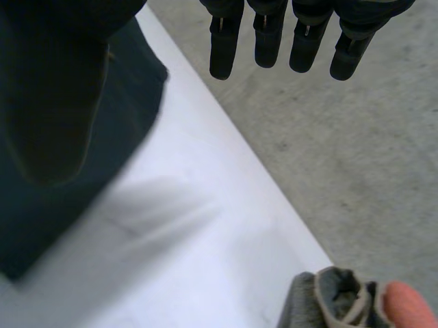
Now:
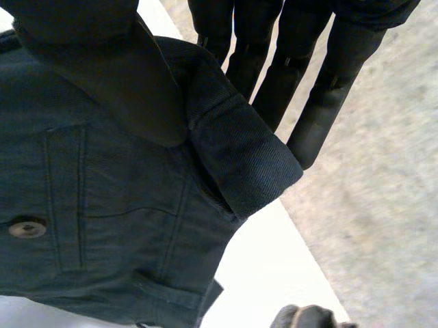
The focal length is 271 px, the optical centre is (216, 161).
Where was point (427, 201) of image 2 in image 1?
[419, 159]
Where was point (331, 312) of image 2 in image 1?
[351, 271]
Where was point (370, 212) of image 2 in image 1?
[364, 177]
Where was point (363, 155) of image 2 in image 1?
[354, 120]
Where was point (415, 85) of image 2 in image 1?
[400, 46]
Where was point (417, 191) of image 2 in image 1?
[408, 151]
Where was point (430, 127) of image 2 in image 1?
[418, 86]
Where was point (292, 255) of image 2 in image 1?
[292, 228]
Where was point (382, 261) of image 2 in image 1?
[379, 225]
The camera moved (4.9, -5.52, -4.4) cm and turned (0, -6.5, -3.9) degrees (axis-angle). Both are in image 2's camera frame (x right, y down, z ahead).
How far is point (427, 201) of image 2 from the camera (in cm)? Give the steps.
Same point in image 1: (419, 159)
Lens distortion: small
Without the rotation = (419, 159) rotated by (0, 6.5, 3.9) degrees = (471, 175)
Parallax in x = 471 − 427 = 44 px
Pixels from centre = 471 − 216 = 255 px
Depth = (focal length × move right − pixels from centre × move ahead) / parallax = (271 × 4.9 − 255 × (-4.4)) / 44 = (1327.9 − (-1122)) / 44 = 2449.9 / 44 = 55.7 cm
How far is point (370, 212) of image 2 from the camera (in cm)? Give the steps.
Same point in image 1: (364, 177)
Lens distortion: small
Without the rotation = (364, 177) rotated by (0, 6.5, 3.9) degrees = (405, 190)
Parallax in x = 405 − 370 = 35 px
Pixels from centre = 405 − 216 = 189 px
Depth = (focal length × move right − pixels from centre × move ahead) / parallax = (271 × 4.9 − 189 × (-4.4)) / 35 = (1327.9 − (-831.6)) / 35 = 2159.5 / 35 = 61.7 cm
